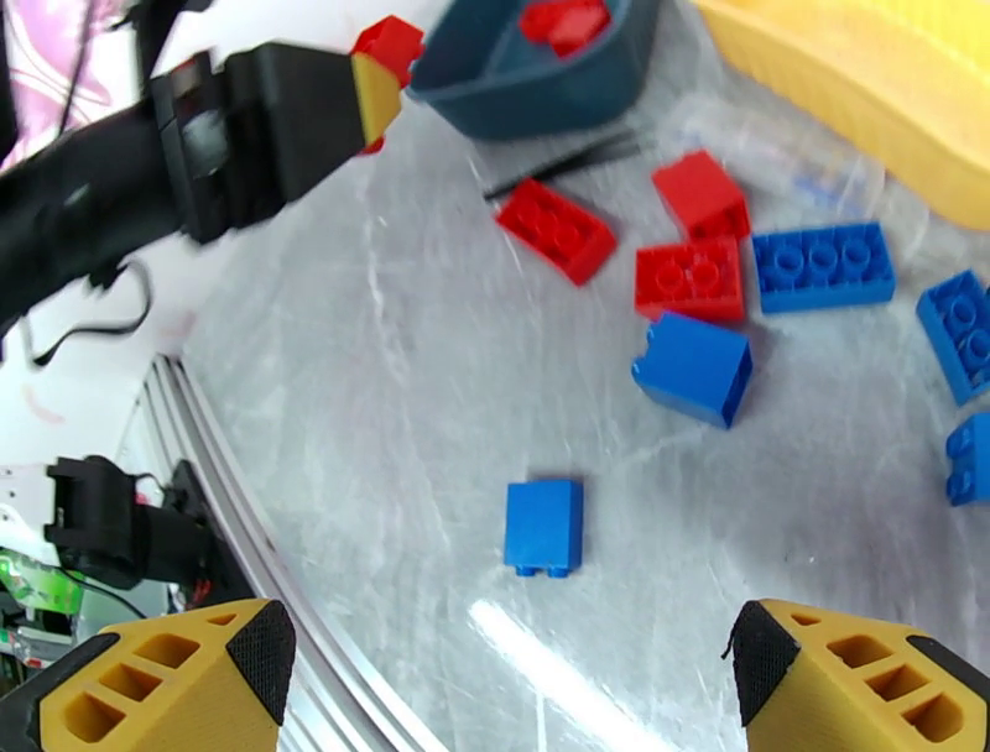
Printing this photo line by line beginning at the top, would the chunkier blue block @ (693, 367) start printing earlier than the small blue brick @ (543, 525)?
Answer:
yes
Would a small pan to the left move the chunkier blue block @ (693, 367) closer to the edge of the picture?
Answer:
yes
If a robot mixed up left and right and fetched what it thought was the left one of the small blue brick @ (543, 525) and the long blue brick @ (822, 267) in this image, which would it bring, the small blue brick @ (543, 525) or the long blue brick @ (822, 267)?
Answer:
the long blue brick
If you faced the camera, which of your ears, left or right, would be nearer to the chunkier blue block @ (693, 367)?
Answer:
left
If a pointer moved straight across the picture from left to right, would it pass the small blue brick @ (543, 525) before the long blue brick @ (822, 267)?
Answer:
yes
